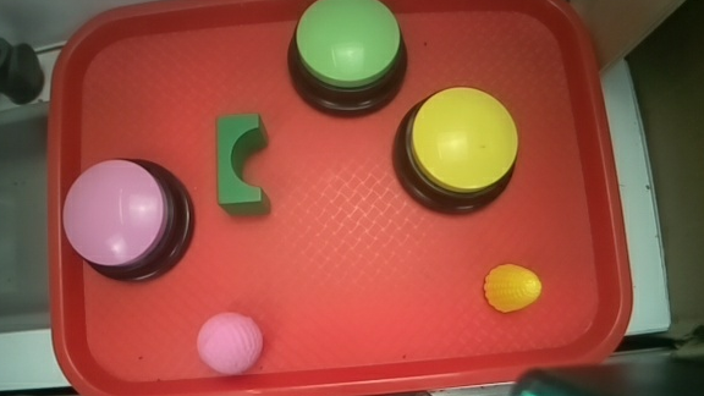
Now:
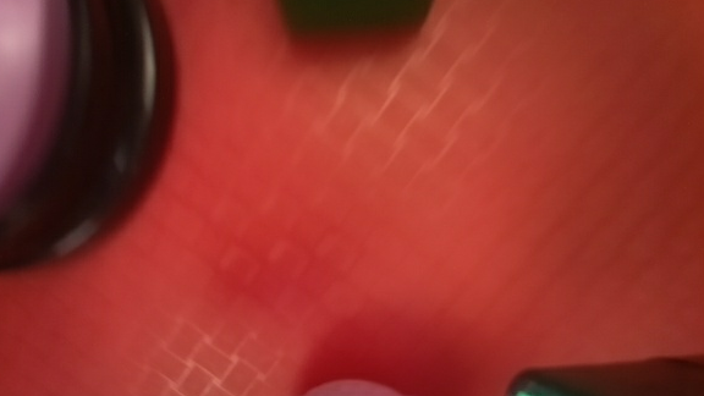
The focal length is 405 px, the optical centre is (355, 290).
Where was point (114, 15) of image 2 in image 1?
[182, 210]
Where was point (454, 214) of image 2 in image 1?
[279, 274]
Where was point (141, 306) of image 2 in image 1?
[174, 299]
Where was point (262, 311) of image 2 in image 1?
[215, 302]
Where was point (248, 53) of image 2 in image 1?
[220, 223]
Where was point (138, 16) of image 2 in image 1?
[188, 210]
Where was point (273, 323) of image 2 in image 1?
[218, 307]
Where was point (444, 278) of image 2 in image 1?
[276, 294]
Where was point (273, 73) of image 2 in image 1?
[227, 229]
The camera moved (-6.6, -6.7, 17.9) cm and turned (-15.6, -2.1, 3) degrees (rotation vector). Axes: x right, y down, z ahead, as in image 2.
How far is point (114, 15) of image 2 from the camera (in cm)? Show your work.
Match in image 1: (182, 210)
Lens distortion: too large to triangulate
Depth by eye ~ 7.1 cm
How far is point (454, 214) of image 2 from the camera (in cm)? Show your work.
Match in image 1: (279, 274)
Lens distortion: small
Without the rotation = (279, 274) rotated by (15.6, 2.1, -3) degrees = (287, 164)
Disparity in x = 287 - 454 = -167 px
Pixels from centre = 287 - 355 = -68 px
Depth = (focal length * move right - pixels from centre * move ahead) / disparity = (405 * (-6.6) - (-68) * 17.9) / (-167) = (-2673 - (-1217.2)) / (-167) = -1455.8 / (-167) = 8.7 cm
